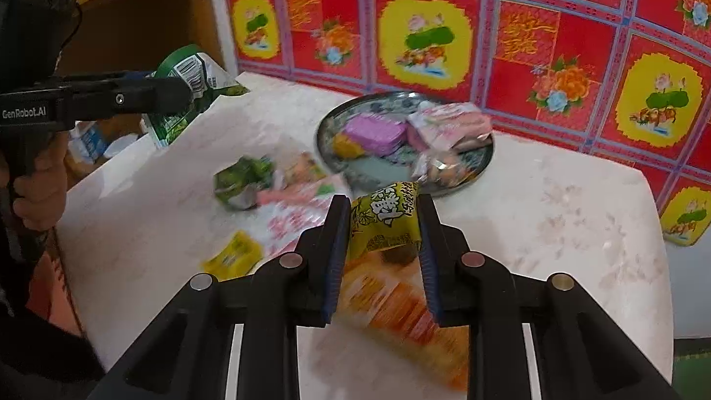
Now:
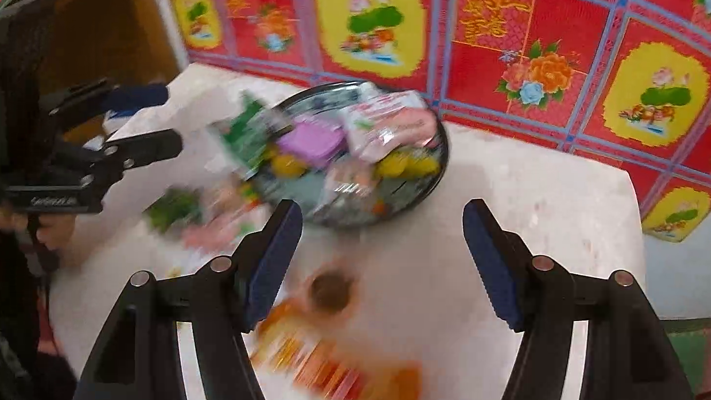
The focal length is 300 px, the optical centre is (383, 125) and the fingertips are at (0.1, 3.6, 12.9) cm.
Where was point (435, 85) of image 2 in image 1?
[477, 95]
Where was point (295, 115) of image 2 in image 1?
[357, 114]
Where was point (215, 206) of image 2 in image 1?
[288, 176]
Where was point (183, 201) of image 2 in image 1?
[257, 169]
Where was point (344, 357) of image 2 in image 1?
[420, 298]
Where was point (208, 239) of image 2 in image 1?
[286, 198]
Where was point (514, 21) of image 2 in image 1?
[543, 40]
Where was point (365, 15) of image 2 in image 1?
[422, 33]
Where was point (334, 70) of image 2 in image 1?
[387, 82]
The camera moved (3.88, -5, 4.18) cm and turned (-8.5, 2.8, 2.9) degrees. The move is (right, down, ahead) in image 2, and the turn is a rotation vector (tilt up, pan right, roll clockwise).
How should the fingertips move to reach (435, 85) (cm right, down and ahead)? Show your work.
Match in image 1: (477, 95)
Lens distortion: small
Corrected for the turn = (477, 95) rotated by (8.5, -2.8, -2.9) degrees = (461, 45)
Disparity in y = 45 - 85 = -40 px
Pixels from centre = 45 - 125 = -80 px
Depth = (focal length × move down - pixels from centre × move ahead) / disparity = (300 × (-5) - (-80) × 4.18) / (-40) = (-1500 - (-334.4)) / (-40) = -1165.6 / (-40) = 29.1 cm
Right of the camera = (x - centre x) × depth / focal length = (435 - 383) × 29.1 / 300 = 5.0 cm
Down from the camera = (y - centre y) × depth / focal length = (85 - 125) × 29.1 / 300 = -3.9 cm
From the fingertips = (right, down, depth) - fingertips = (5.0, -3.9, 29.1) - (0.1, 3.6, 12.9) = (4.9, -7.5, 16.2) cm
Between the fingers? no
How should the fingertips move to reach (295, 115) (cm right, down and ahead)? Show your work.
Match in image 1: (357, 114)
Lens distortion: small
Corrected for the turn = (357, 114) rotated by (8.5, -2.8, -2.9) degrees = (340, 70)
Disparity in x = 340 - 295 = 45 px
Pixels from centre = 340 - 383 = -43 px
Depth = (focal length × move right - pixels from centre × move ahead) / disparity = (300 × 3.88 - (-43) × 4.18) / 45 = (1164 - (-179.74)) / 45 = 1343.74 / 45 = 29.9 cm
Right of the camera ≈ -9.1 cm
Down from the camera ≈ -1.1 cm
From the fingertips = (right, down, depth) - fingertips = (-9.1, -1.1, 29.9) - (0.1, 3.6, 12.9) = (-9.2, -4.7, 17.0) cm
Between the fingers? no
